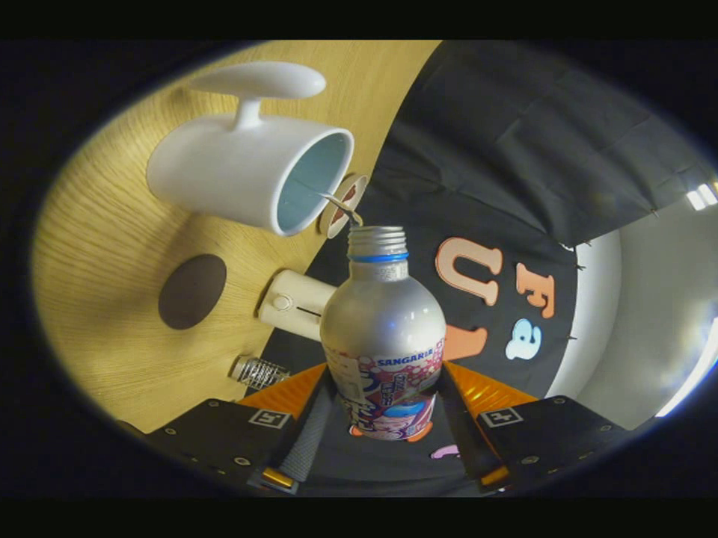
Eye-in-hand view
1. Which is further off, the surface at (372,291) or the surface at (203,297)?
the surface at (203,297)
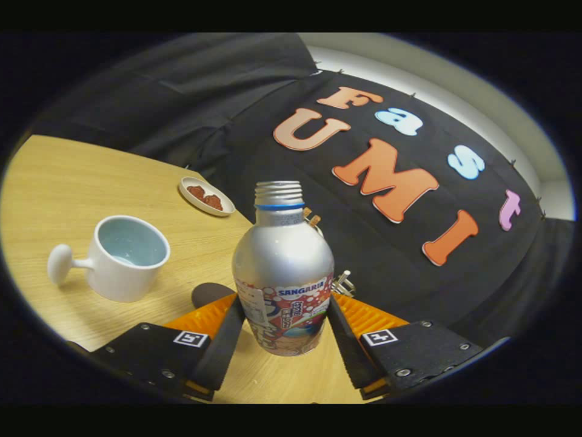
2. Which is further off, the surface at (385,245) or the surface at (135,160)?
the surface at (385,245)
